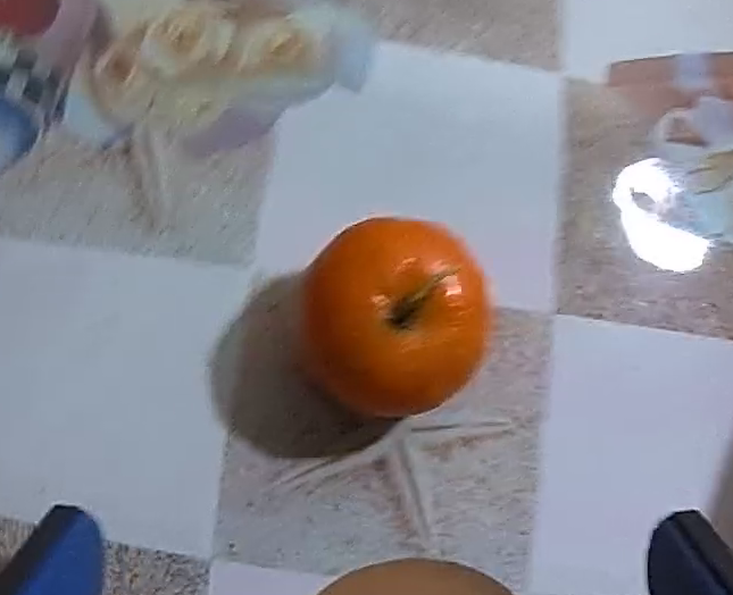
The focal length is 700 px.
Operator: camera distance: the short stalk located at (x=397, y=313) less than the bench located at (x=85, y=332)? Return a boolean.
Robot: true
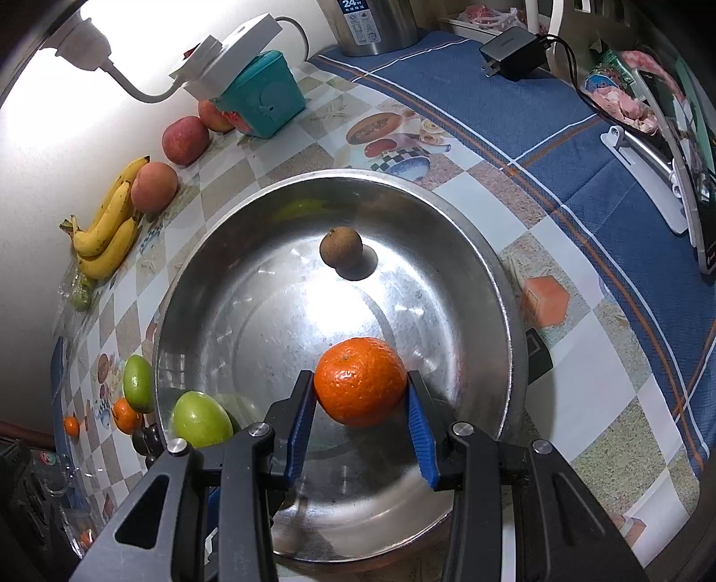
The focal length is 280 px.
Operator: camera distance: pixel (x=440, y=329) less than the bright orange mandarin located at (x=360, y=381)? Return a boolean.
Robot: false
